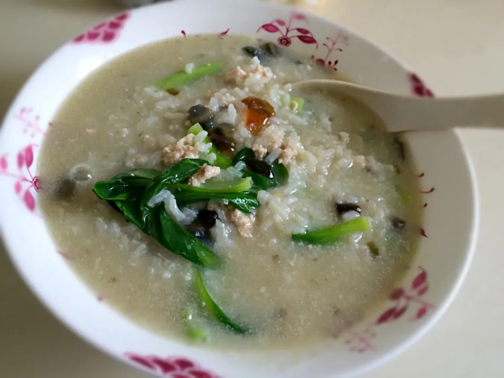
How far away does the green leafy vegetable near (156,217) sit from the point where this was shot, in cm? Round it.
~27 centimetres.
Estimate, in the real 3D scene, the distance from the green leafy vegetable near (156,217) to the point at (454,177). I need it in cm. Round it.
~13 centimetres.
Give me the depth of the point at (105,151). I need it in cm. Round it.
~30 centimetres.
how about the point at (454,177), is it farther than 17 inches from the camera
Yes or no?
No.
